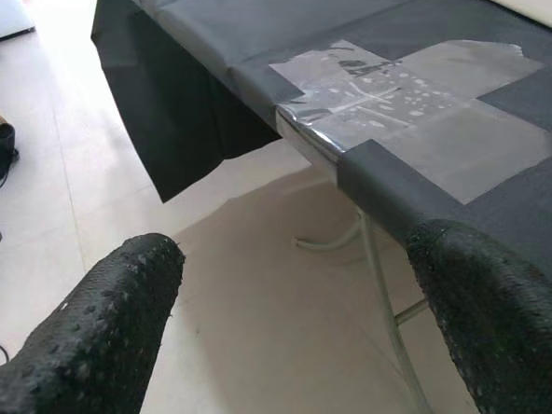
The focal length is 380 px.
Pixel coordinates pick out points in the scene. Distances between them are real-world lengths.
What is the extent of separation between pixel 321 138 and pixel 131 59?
2.043 feet

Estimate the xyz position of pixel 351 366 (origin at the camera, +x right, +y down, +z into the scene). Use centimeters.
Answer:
(16.1, 34.5, 79.4)

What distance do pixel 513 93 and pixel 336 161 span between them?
93 millimetres

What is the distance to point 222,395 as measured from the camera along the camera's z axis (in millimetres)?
792

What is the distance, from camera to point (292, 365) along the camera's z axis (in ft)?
2.669

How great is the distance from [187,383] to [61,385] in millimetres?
867

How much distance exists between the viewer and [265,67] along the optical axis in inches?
9.66

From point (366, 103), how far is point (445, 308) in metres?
0.137

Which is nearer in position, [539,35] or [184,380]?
[539,35]

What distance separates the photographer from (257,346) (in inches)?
33.64

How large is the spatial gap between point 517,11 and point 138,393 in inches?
11.31

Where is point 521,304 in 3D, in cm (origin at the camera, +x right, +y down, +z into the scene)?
(4.2, 1.7, 6.3)

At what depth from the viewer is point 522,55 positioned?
203 millimetres

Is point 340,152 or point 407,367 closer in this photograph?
point 340,152

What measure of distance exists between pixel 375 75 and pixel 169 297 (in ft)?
0.583

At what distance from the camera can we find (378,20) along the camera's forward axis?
0.875 ft

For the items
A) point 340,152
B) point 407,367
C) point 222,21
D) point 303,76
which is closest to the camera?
point 340,152

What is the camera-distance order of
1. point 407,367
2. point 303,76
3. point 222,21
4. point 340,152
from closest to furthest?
point 340,152 < point 303,76 < point 222,21 < point 407,367

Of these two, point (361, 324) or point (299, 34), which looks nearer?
point (299, 34)

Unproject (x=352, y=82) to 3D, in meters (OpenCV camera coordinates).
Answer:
(0.044, -0.070, 0.213)

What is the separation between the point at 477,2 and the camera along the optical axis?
259mm

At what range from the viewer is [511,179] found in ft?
0.462

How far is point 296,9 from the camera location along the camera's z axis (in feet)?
1.004
